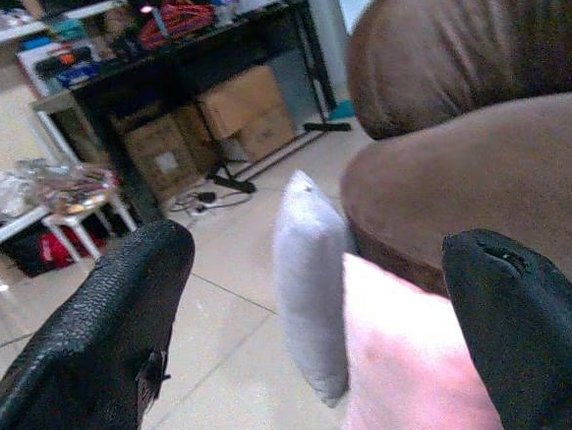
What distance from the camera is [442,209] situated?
53.4 centimetres

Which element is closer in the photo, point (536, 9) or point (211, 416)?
point (536, 9)

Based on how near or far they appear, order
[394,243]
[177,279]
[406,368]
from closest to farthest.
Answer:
[177,279] → [406,368] → [394,243]

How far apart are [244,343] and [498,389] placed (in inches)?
39.43

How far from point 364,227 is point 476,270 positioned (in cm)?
56.6

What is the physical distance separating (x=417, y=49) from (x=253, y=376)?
31.12 inches

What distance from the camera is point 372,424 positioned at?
55.4 centimetres

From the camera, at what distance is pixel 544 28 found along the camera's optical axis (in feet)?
2.399

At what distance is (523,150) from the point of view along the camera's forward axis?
55.9 cm

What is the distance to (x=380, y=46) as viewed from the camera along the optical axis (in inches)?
30.93

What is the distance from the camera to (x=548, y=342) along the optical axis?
0.065 m

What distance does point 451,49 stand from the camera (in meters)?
0.791

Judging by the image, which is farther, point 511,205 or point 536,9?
point 536,9

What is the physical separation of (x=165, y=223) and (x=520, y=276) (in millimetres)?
76

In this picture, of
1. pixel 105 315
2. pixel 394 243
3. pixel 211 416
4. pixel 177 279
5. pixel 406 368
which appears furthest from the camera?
pixel 211 416

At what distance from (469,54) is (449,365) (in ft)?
2.081

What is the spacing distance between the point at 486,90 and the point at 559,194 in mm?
433

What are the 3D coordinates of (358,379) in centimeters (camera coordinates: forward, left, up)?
(58.4, -10.6, -24.1)

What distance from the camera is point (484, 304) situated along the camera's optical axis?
83mm

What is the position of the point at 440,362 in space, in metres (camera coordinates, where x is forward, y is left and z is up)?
(0.433, -0.169, -0.161)

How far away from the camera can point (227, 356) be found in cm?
100.4

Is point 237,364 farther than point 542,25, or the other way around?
point 237,364

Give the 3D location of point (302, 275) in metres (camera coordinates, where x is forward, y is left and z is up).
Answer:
(0.690, -0.028, -0.104)
